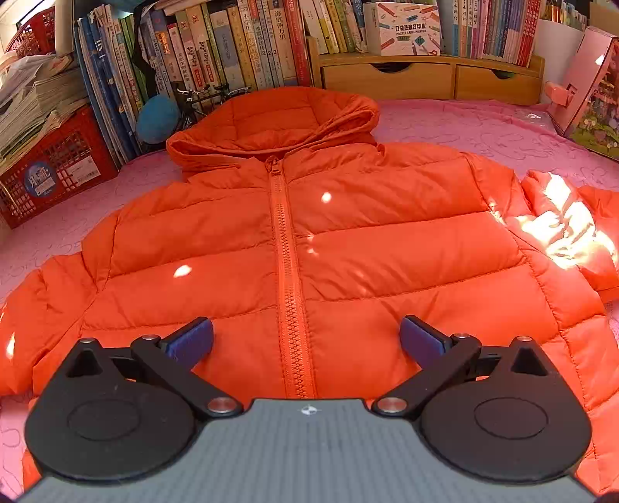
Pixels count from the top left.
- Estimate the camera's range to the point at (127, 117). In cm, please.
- About 36 centimeters from the camera.
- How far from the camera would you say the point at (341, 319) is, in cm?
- 15 centimeters, roughly.
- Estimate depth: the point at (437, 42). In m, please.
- That's 0.35 meters.
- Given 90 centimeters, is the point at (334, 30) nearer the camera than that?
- yep
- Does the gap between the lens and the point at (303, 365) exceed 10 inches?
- nope
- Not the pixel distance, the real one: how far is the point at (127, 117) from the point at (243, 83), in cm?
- Roughly 20 centimeters in a straight line.
